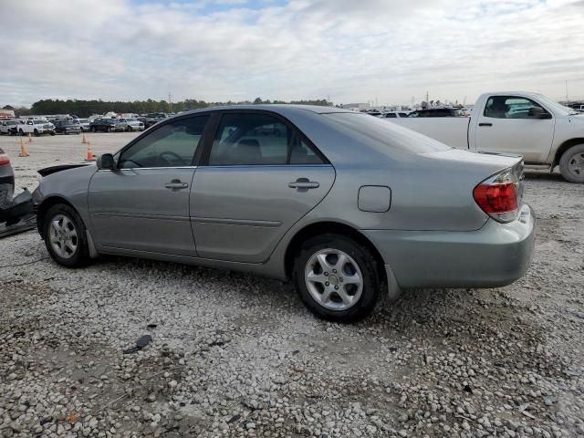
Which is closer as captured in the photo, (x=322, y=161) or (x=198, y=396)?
(x=198, y=396)

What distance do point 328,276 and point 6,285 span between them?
3.05 m

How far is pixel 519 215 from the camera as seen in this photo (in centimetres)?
322

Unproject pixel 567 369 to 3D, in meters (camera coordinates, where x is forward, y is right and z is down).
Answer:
(2.80, 1.63, 0.89)

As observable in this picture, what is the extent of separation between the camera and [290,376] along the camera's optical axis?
282 cm

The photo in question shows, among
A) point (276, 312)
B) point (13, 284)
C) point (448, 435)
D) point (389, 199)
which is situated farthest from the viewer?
point (13, 284)

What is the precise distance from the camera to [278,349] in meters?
3.11

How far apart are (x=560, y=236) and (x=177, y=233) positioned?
4380 millimetres

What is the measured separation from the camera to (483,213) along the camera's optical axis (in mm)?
2914

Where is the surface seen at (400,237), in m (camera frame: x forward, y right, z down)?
(3.06, 0.70, 0.12)

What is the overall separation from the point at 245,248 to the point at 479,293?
6.45 feet

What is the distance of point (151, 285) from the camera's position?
429 centimetres

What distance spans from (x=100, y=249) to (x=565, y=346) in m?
3.94

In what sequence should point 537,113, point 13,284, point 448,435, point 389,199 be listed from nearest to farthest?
point 448,435
point 389,199
point 13,284
point 537,113

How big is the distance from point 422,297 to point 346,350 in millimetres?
1072

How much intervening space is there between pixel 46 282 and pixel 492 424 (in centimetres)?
388

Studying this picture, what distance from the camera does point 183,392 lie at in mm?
2676

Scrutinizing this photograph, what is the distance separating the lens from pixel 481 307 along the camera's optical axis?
365cm

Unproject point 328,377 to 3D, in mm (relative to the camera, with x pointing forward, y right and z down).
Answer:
(2799, 213, 937)

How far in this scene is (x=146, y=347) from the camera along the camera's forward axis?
3.17 meters

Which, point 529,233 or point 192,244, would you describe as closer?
point 529,233

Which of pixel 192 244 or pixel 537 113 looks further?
pixel 537 113

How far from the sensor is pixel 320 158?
3.35 metres
